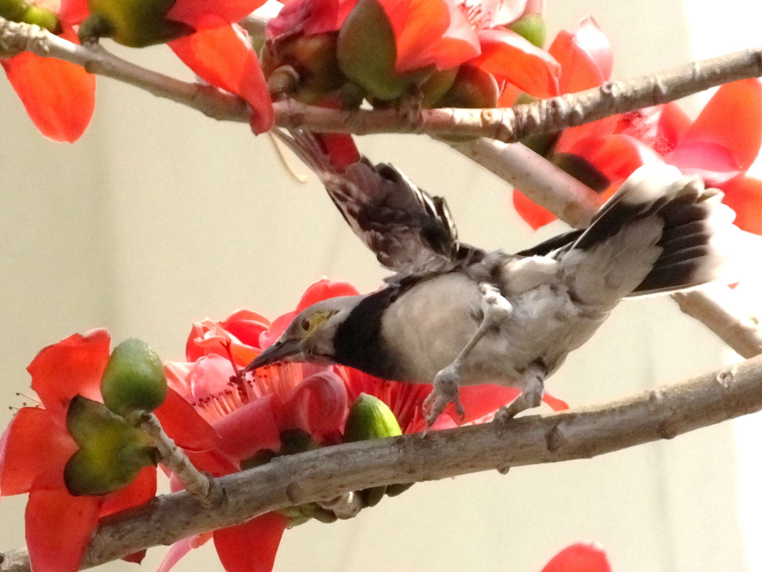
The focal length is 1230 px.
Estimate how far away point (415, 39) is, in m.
0.531
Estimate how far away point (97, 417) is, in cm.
52.9
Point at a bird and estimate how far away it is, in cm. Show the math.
Pixel: (495, 290)
Edges: (243, 370), (734, 240)
Size in pixels = sqrt((734 - 243)^2 + (370 - 240)^2) = 508 px
Real size ≈ 26.0 cm
Depth = focal length * real size / size in pixels = 1230 * 26.0 / 508 = 63.0 cm
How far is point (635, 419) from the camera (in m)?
0.540
